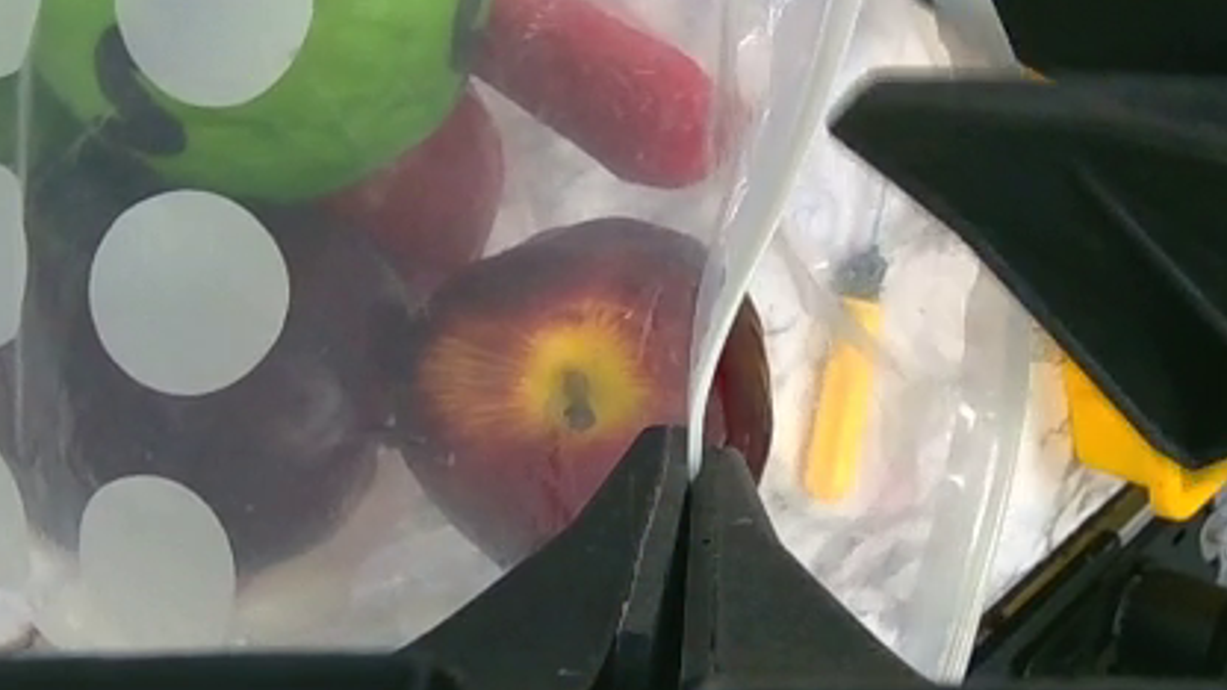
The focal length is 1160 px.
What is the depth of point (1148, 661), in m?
0.61
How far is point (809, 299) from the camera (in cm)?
45.9
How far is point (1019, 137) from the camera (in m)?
0.16
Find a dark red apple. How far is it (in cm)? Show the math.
Position in the image: (426, 204)
Opposite edges: (380, 246), (501, 151)
Size in pixels = sqrt((501 - 380)**2 + (246 - 151)**2) = 154 px
Physical size ~ 2.1 cm
Distance from the camera = focal length * physical size / size in pixels = 1160 * 2.1 / 154 = 15.8 cm
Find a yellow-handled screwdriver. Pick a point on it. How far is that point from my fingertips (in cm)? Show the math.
Where the fingertips would meet: pixel (683, 475), depth ~ 14.9 cm
Yellow-handled screwdriver: pixel (833, 455), depth ~ 46.7 cm
Forward = object depth - fingertip depth = 46.7 - 14.9 = 31.8 cm
Right of the fingertips ~ 4.7 cm
Down from the fingertips ~ 3.2 cm
Straight-line distance = sqrt(forward**2 + right**2 + down**2) = sqrt(31.8**2 + 4.7**2 + 3.2**2) = 32.3 cm
